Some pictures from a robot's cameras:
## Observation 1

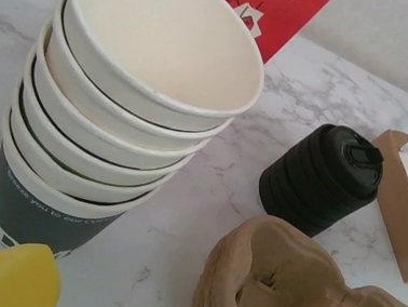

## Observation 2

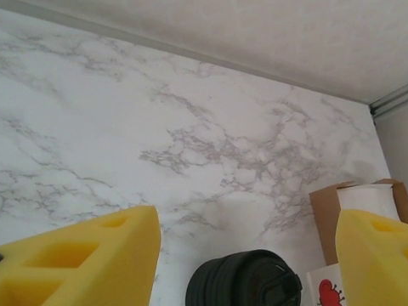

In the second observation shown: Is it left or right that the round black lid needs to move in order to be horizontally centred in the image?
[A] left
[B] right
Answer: A
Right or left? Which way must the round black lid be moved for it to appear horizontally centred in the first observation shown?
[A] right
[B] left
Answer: B
